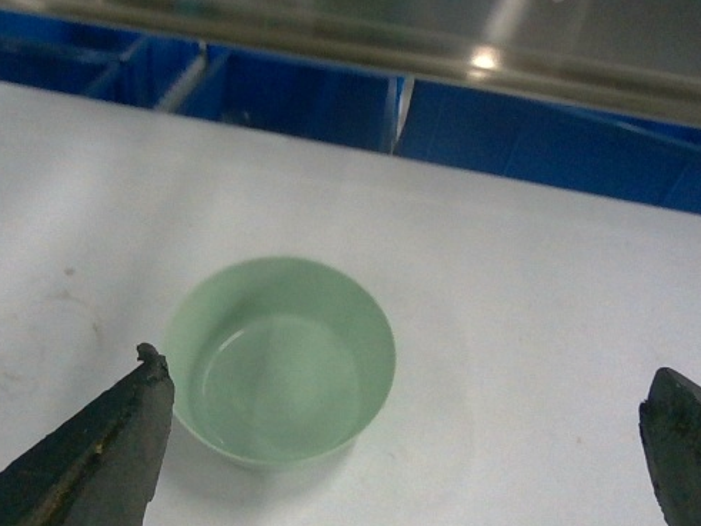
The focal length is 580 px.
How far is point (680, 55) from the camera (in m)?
0.394
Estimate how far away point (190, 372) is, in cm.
31.5
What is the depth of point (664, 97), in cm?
41.6
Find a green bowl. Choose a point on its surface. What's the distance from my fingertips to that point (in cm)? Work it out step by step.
Where the fingertips would meet: pixel (411, 381), depth ~ 10.1 cm
Green bowl: pixel (281, 359), depth ~ 34.2 cm
Ahead = object depth - fingertip depth = 34.2 - 10.1 = 24.1 cm
Right of the fingertips ~ -5.6 cm
Down from the fingertips ~ 4.2 cm
Total distance = sqrt(ahead**2 + right**2 + down**2) = sqrt(24.1**2 + (-5.6)**2 + 4.2**2) = 25.1 cm
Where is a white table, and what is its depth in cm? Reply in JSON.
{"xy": [19, 180], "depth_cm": 41.6}
